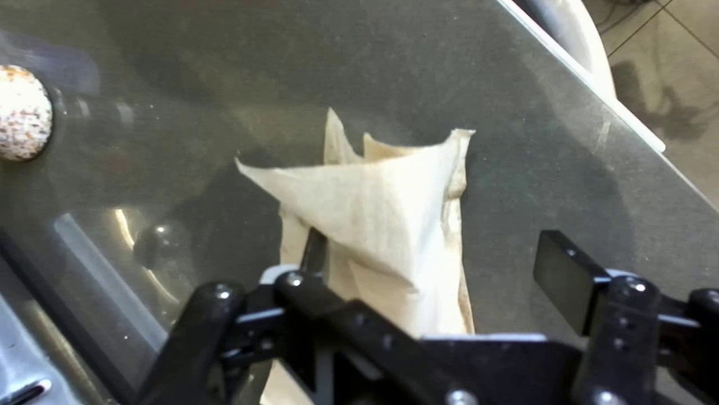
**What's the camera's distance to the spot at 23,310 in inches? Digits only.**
9.9

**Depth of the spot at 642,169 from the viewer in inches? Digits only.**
7.3

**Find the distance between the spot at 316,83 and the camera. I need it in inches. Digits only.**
8.7

